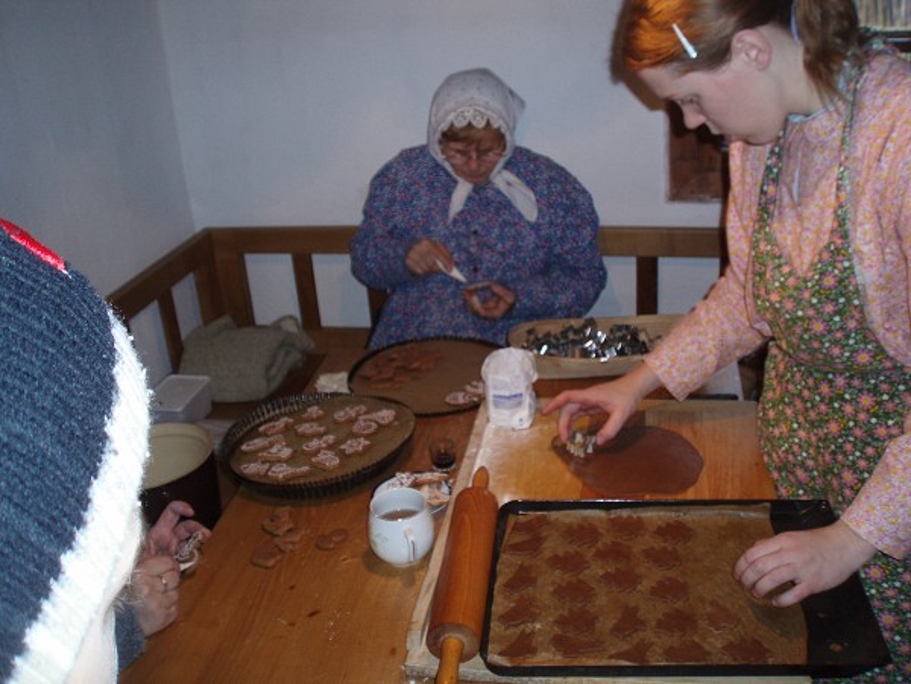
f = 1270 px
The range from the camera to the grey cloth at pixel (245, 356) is 2.64m.
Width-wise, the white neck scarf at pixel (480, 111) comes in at 0.20m.
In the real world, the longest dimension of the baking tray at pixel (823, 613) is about 0.43m.
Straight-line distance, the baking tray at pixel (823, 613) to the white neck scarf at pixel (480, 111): 1.25m.
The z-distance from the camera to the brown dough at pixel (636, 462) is 1.68m.
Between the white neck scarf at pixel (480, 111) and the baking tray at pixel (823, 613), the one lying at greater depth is the white neck scarf.
